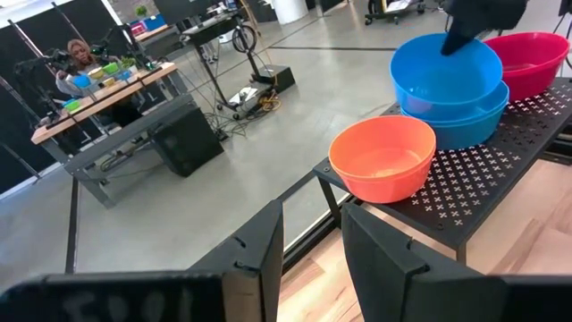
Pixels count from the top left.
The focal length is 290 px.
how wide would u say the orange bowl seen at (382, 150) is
11.0 centimeters.
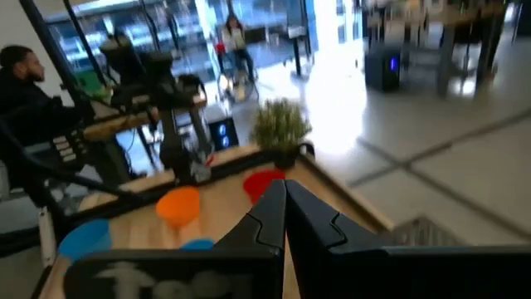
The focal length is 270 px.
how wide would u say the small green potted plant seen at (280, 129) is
14.1 centimeters.
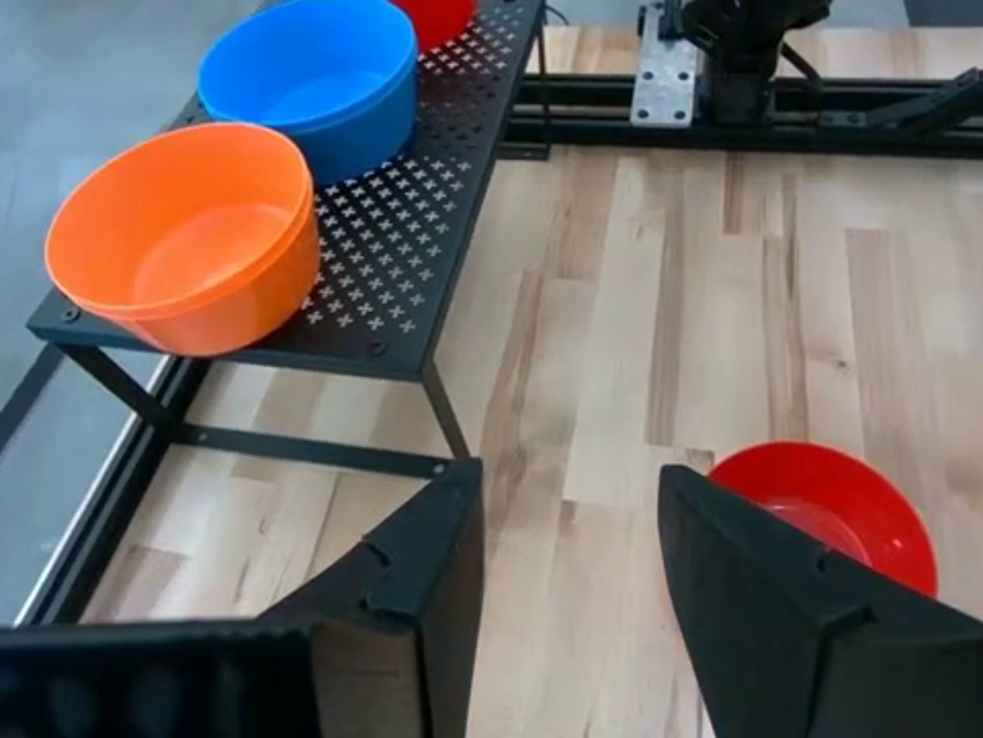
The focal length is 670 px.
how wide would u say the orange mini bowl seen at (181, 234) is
11.6 centimeters.
